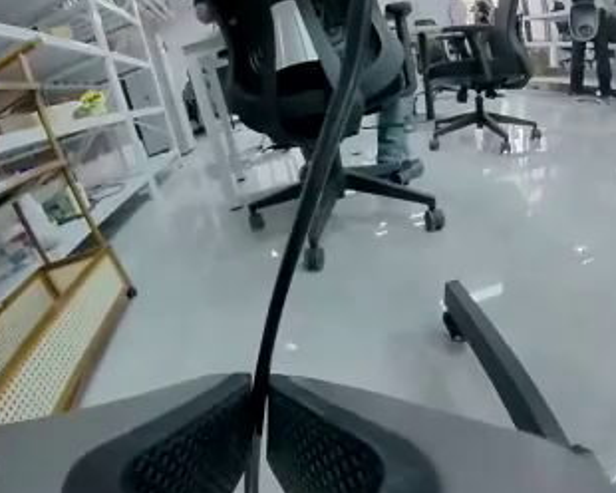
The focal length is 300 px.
point <90, 267> z-depth - 25 inches
nearer the camera, point <481, 346> or point <287, 22> - point <481, 346>
more remote of point <36, 241> and point <16, 16> - point <16, 16>
